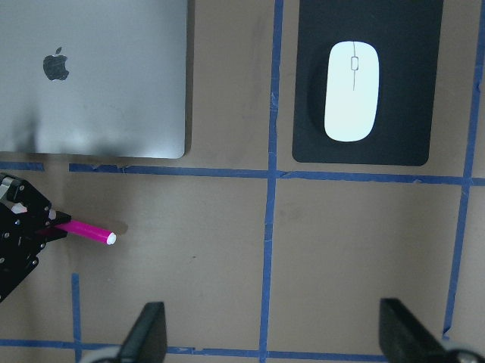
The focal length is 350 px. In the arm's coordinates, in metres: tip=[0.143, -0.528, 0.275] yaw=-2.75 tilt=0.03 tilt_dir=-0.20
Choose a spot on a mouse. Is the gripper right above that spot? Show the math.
Mouse: pixel (352, 76)
Going straight down, the gripper lands at: (260, 211)
Error right in the picture ≈ 0.105 m
Error up in the picture ≈ 0.158 m
Picture right, in the arm's axes = (cos(yaw), sin(yaw)) = (cos(-2.75), sin(-2.75)) = (-0.924, -0.382)
Picture up, in the arm's axes = (-sin(yaw), cos(yaw)) = (0.382, -0.924)
Move = error right × picture right + error up × picture up = 0.105 × (-0.924, -0.382) + 0.158 × (0.382, -0.924) = (-0.037, -0.186) m
Goal = tip + move = (0.143, -0.528) + (-0.037, -0.186) = (0.106, -0.714) m
Length of the move = √((-0.037)² + (-0.186)²) = 0.190 m
Lined up (within 0.02 m)? 0.190 ≥ 0.02, so no
